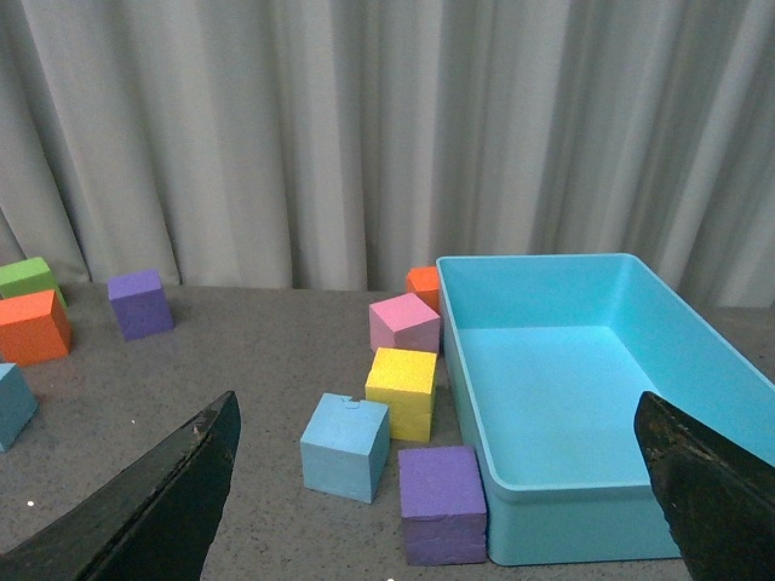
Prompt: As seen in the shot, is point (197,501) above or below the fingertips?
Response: below

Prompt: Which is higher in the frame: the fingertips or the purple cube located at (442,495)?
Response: the fingertips

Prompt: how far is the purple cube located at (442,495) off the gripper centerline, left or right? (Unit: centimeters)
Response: 3.0 cm right

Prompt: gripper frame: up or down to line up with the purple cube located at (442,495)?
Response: down

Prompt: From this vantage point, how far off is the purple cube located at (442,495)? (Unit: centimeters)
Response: ~33.9 cm

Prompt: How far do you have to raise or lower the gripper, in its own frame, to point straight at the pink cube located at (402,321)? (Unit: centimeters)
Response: 21.6 cm down

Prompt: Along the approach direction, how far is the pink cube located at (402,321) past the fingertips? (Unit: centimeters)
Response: ~36.4 cm

